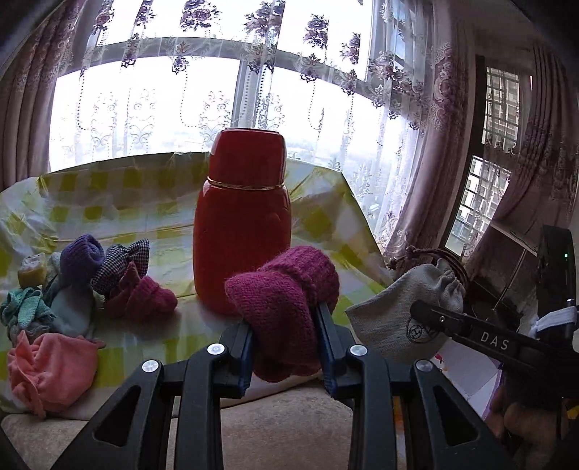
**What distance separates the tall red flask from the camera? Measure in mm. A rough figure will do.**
228mm

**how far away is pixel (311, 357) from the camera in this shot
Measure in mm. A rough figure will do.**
94mm

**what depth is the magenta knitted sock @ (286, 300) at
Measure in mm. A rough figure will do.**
98mm

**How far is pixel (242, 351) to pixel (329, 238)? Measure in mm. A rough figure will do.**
433mm

